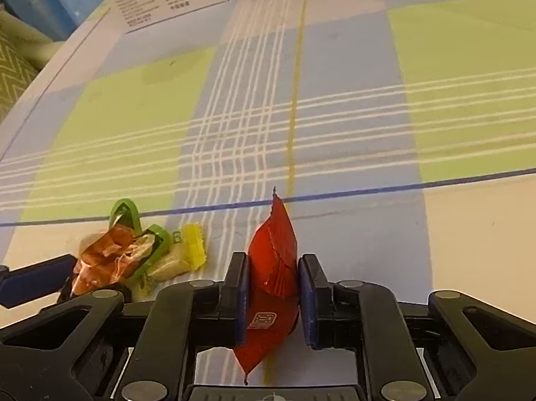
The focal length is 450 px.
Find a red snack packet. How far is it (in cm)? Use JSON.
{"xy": [273, 250], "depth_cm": 14.0}
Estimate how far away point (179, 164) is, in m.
0.29
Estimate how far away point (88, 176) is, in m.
0.32
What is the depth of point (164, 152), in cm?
30.4
